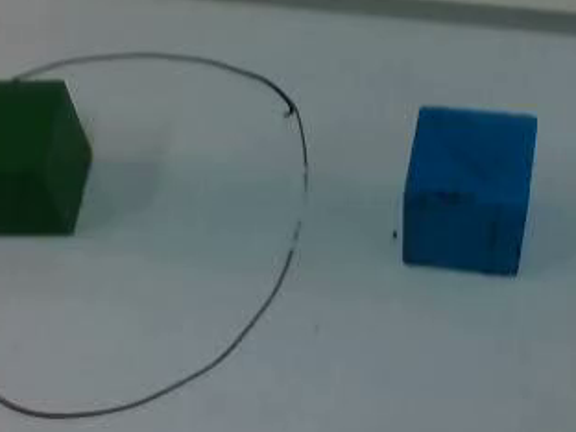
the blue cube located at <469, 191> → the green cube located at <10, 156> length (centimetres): 19
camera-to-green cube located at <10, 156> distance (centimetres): 45
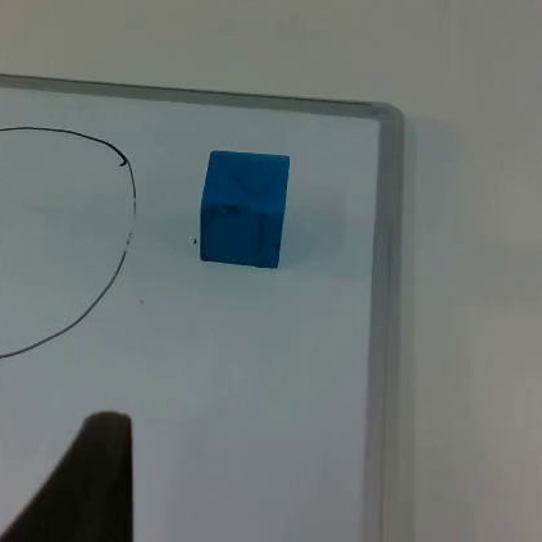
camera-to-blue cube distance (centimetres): 44
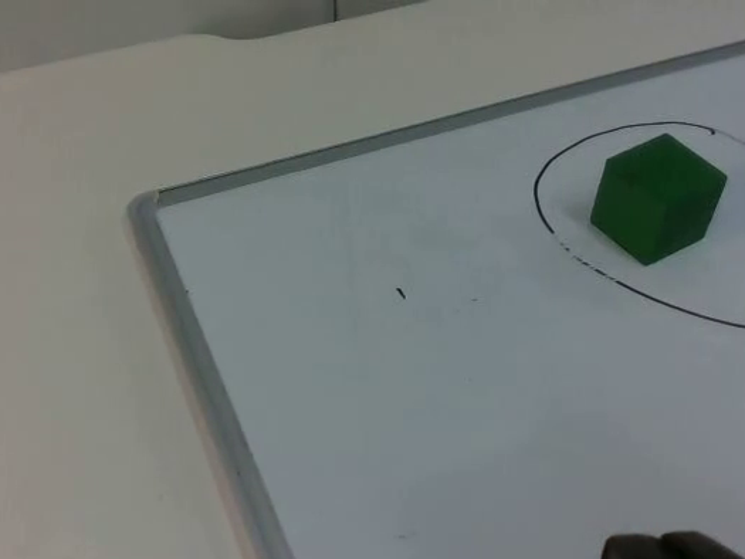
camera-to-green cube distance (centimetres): 50
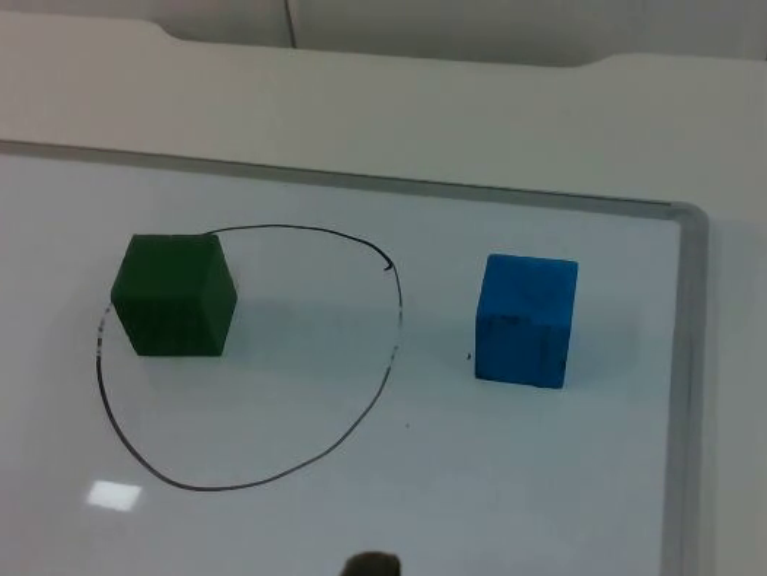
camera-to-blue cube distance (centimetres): 44
